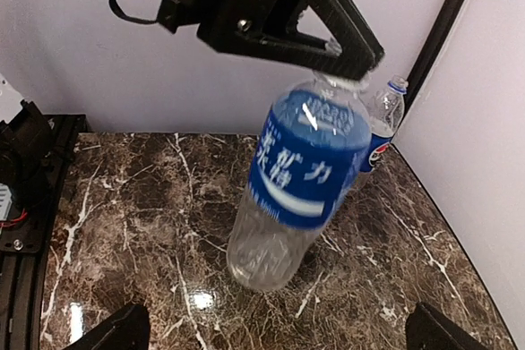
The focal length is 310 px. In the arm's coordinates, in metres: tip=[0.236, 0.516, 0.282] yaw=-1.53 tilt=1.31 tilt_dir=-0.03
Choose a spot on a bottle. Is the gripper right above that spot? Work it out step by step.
Bottle: at (385, 108)
Going straight down, the gripper lands: below the image
Offset right in the image: about 0.187 m
Offset up in the image: about 0.356 m
Image right, in the arm's axes = (cos(yaw), sin(yaw)) = (cos(-1.53), sin(-1.53)) = (0.041, -0.999)
Image up, in the arm's axes = (-sin(yaw), cos(yaw)) = (0.999, 0.041)
Move = offset right * image right + offset up * image up = 0.187 * (0.041, -0.999) + 0.356 * (0.999, 0.041) = (0.363, -0.172) m
New position = tip + move = (0.236, 0.516) + (0.363, -0.172) = (0.599, 0.344) m
Distance to move = sqrt(0.363^2 + (-0.172)^2) = 0.402 m
Lined up (within 0.02 m)? 0.402 >= 0.02, so no
